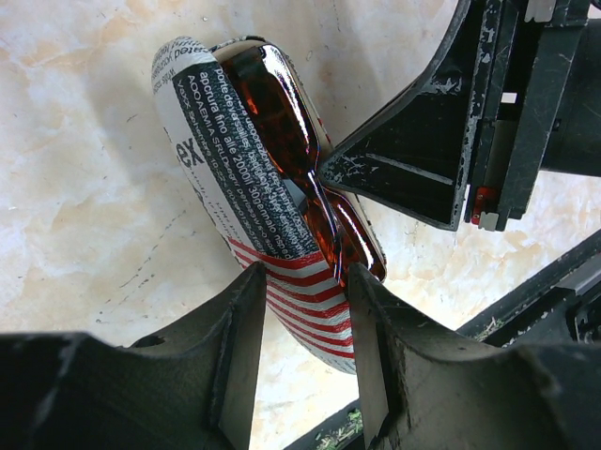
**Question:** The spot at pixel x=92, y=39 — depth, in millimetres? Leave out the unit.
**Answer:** 164

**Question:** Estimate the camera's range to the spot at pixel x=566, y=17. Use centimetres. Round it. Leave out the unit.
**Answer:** 10

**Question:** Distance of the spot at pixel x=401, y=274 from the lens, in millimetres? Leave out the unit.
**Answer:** 257

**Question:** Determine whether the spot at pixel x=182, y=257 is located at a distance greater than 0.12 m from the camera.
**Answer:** yes

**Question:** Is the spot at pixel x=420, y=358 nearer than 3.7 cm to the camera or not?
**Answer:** no

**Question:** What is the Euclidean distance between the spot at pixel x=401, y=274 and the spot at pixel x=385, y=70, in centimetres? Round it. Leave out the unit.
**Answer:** 14

